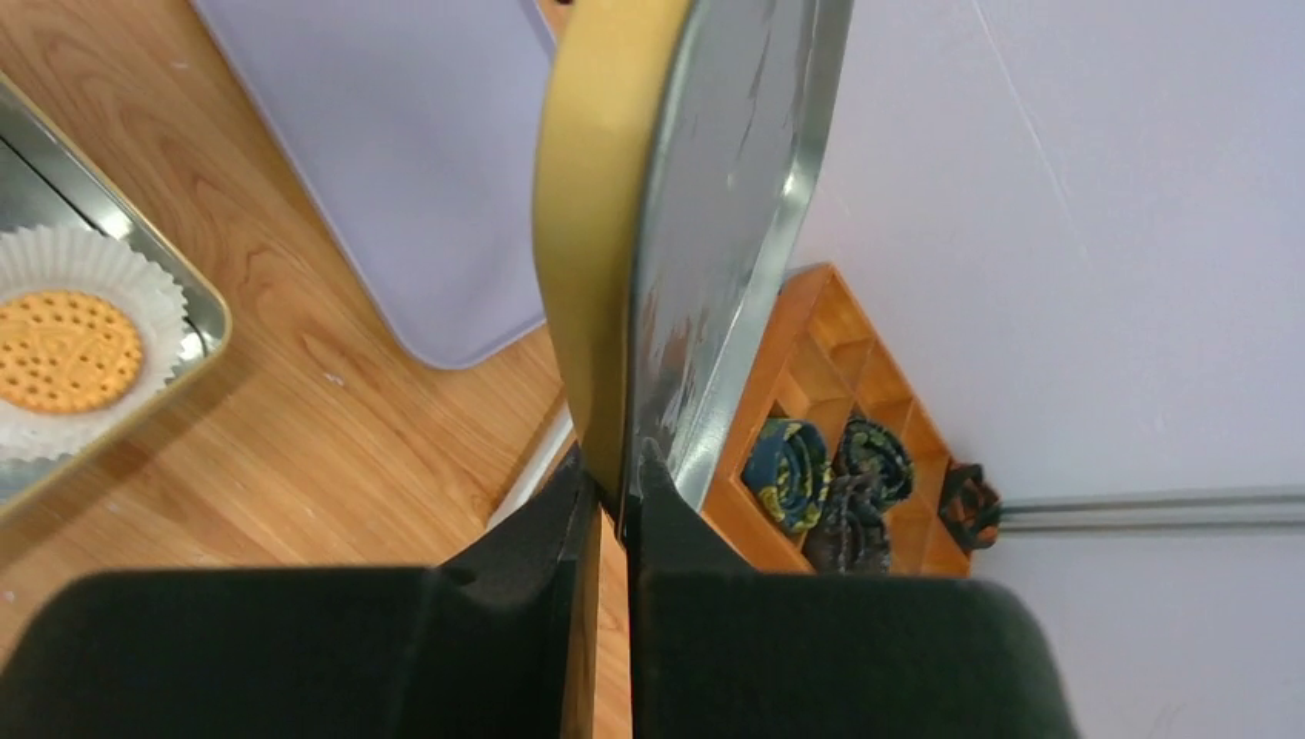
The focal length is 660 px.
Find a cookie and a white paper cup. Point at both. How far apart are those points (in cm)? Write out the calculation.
Cookie: at (70, 339), depth ≈ 25.4 cm
White paper cup: at (79, 260), depth ≈ 25.4 cm
Gap across the image ≈ 3.1 cm
Depth gap = 25.4 − 25.4 = 0.0 cm
Total distance = √(gap across the image² + depth gap²) = √(3.1² + 0.0²) = 3.1 cm
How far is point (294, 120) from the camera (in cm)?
34.4
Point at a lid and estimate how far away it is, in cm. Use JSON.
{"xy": [396, 85], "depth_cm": 38.8}
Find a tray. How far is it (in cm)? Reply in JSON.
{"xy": [56, 193], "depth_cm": 24.9}
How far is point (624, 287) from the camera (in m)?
0.078
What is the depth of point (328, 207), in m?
0.348
